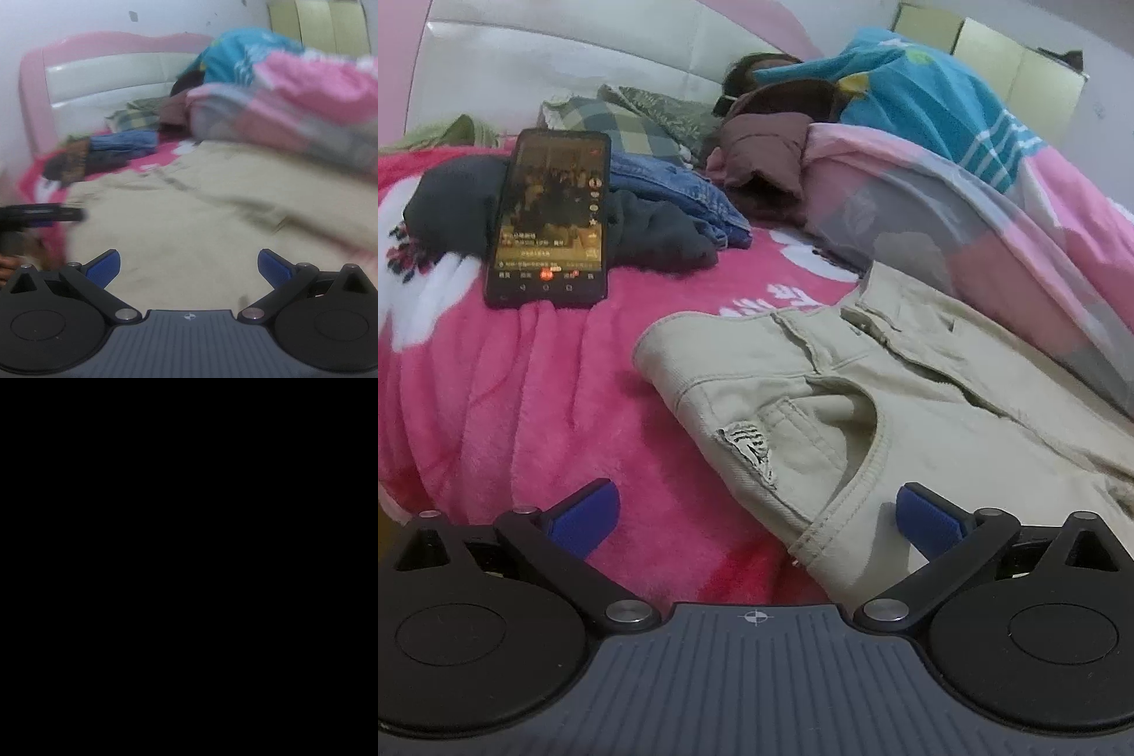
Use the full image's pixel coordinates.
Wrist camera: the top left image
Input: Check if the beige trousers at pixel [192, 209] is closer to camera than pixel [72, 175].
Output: Yes
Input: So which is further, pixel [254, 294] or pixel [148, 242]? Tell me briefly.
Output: Farther: pixel [148, 242]
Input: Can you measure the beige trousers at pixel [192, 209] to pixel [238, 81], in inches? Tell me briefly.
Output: It's about 15.9 inches.
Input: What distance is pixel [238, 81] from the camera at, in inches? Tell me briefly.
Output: Looks like 20.5 inches.
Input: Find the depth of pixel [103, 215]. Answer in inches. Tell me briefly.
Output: About 12.0 inches.
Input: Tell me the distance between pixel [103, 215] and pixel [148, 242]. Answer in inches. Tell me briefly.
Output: roughly 3.9 inches
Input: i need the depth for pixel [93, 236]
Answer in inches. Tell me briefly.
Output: 10.5 inches or so.
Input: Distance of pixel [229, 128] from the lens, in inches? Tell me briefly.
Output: Estimated at 21.4 inches.
